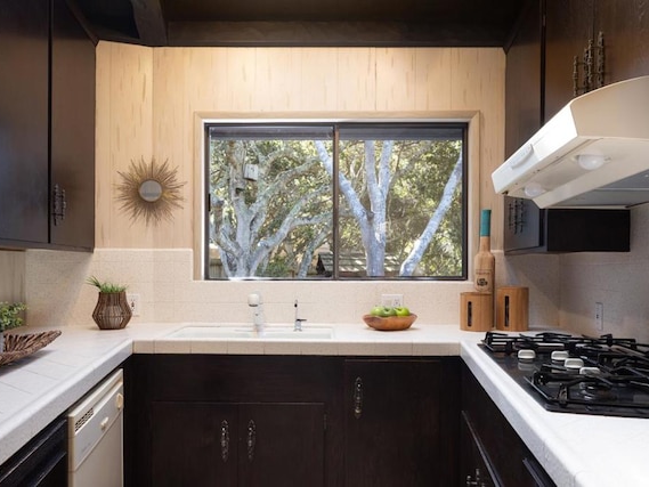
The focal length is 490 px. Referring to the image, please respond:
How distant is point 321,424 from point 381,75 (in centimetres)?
176

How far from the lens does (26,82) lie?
173cm

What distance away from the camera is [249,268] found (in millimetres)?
2714

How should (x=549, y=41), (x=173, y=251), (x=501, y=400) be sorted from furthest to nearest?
(x=173, y=251), (x=549, y=41), (x=501, y=400)

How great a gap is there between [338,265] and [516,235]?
0.91 m

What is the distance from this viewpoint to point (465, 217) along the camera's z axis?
8.83 feet

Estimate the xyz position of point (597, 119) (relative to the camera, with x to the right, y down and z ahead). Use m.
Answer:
(0.58, -0.26, 1.06)

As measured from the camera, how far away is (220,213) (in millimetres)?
2720

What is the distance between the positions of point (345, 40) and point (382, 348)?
1.59 m

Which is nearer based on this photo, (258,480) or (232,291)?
(258,480)

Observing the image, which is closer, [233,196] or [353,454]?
[353,454]

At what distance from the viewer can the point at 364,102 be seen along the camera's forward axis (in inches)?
103

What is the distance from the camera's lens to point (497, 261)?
2.58 m

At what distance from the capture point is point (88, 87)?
7.89 ft

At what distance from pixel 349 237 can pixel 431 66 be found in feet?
3.28

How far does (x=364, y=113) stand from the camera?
2.62 meters

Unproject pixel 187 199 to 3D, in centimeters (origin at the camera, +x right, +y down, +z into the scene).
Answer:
(-72, -23, 259)

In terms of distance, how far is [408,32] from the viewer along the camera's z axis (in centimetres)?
258

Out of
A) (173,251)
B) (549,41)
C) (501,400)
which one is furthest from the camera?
(173,251)

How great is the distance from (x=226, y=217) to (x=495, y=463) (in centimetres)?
183

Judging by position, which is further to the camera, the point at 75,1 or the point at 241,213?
the point at 241,213

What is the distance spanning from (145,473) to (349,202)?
1.63m

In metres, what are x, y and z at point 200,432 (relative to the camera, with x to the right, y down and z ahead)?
(-0.52, 0.79, 2.06)
